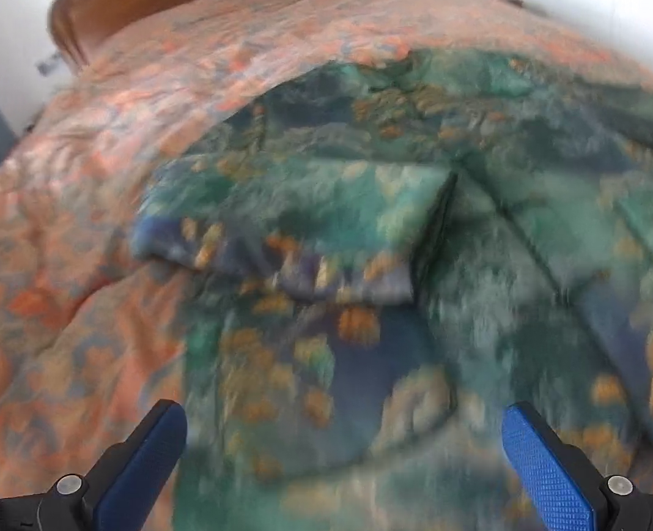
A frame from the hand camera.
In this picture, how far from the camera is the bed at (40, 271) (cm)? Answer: That's 38.8cm.
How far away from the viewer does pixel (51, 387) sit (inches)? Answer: 10.7in, roughly.
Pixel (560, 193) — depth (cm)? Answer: Its depth is about 27.8cm.
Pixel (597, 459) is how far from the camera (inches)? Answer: The camera is 5.5in from pixel (597, 459).
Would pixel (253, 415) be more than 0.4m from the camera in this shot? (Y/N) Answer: N
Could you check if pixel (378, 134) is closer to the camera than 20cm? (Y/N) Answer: N
